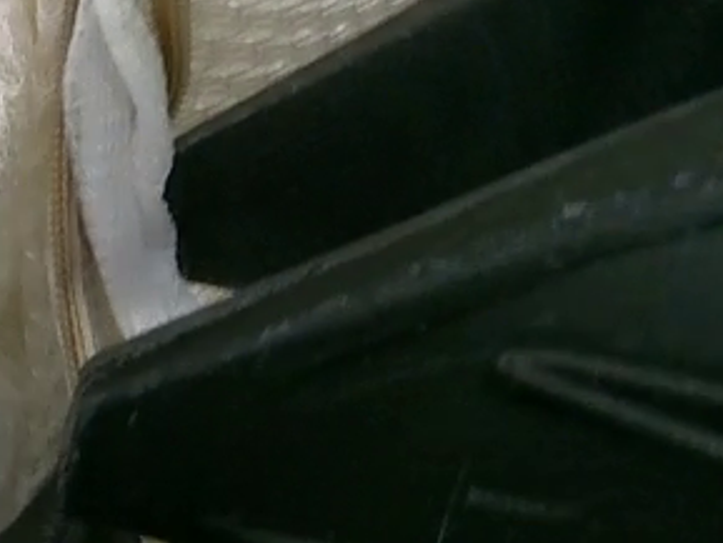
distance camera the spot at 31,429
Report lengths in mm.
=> 121 mm
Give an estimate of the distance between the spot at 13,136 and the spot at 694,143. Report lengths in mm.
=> 74 mm
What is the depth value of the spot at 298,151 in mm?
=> 117 mm
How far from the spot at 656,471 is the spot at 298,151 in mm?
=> 57 mm
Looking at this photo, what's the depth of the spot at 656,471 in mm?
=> 79 mm
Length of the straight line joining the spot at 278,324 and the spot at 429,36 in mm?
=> 50 mm
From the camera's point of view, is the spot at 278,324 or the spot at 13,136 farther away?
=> the spot at 13,136
